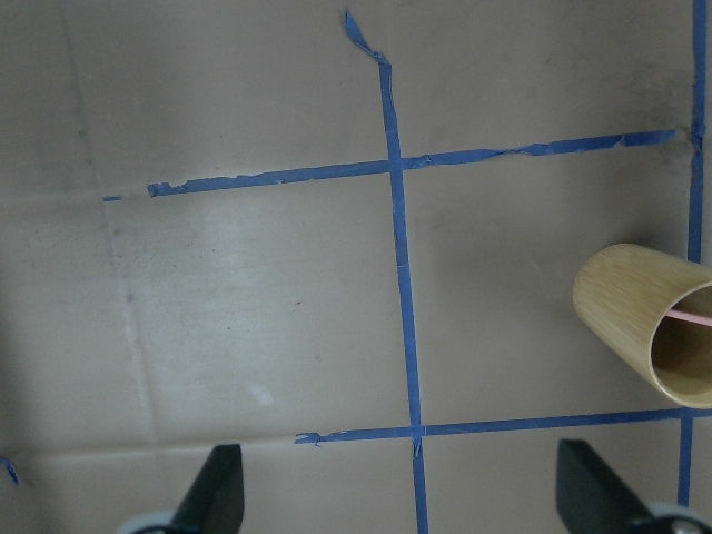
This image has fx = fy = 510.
Find the offset of the pale-pink chopstick @ (691, 316) from the fingertip point, expressed in the gripper frame. [cm] Round it.
Answer:
21 right, then 1 up, then 19 forward
